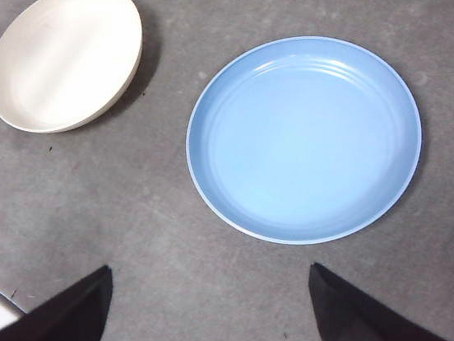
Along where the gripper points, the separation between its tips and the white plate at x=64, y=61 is 14.6in.
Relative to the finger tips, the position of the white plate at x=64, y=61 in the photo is higher.
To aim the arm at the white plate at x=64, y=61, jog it 6.9in to the left and 2.0in up.
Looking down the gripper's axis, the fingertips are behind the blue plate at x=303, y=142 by 9.1in.
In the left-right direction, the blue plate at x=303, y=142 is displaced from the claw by 3.4in to the right.
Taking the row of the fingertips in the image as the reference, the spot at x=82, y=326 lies below it.
